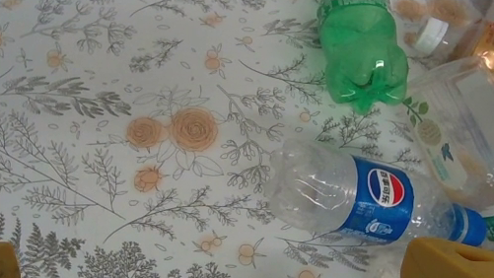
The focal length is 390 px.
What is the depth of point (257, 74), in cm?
35.0
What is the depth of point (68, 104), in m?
0.326
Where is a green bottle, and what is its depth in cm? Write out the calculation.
Location: (359, 40)
Edges: (320, 41), (395, 28)
Size in pixels = sqrt((395 - 320)^2 + (41 - 28)^2) = 76 px
Physical size: about 6.0 cm
Depth = focal length * physical size / size in pixels = 390 * 6.0 / 76 = 30.8 cm
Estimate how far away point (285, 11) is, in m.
0.381
